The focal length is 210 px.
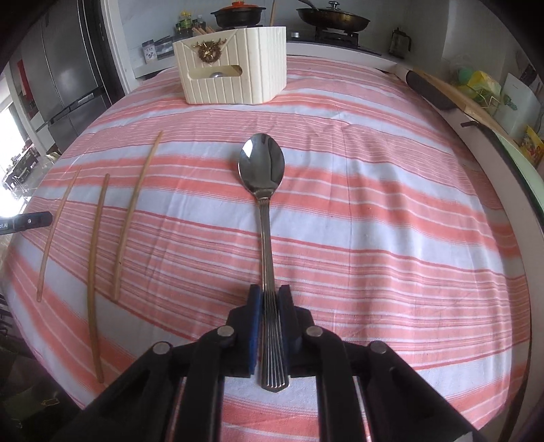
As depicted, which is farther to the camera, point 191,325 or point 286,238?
point 286,238

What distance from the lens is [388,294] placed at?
119 mm

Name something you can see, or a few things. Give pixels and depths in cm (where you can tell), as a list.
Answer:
- cream utensil holder [234, 72]: 23.1 cm
- tablecloth [391, 237]: 14.3 cm
- pan [333, 15]
- long wooden board [452, 95]
- fridge [72, 67]
- steel spoon [260, 166]: 17.7 cm

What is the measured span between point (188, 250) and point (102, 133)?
39.0 cm

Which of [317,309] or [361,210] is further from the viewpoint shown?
[361,210]

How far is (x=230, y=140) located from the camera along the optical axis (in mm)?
216

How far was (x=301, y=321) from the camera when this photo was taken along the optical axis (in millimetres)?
86

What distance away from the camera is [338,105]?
0.262m

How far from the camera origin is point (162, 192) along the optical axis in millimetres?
178

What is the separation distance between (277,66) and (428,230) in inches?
11.96

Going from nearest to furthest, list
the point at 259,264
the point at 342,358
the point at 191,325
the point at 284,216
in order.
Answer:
the point at 342,358 → the point at 191,325 → the point at 259,264 → the point at 284,216

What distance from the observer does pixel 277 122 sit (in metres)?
0.234

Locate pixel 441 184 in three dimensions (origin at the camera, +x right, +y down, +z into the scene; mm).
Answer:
(204, -60, 177)

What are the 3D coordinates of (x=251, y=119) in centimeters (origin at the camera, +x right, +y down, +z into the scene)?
(-2.2, -15.1, 24.2)

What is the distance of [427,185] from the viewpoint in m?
0.175

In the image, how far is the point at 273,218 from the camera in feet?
0.518

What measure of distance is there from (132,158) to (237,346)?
265mm

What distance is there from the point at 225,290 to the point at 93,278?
0.123 metres
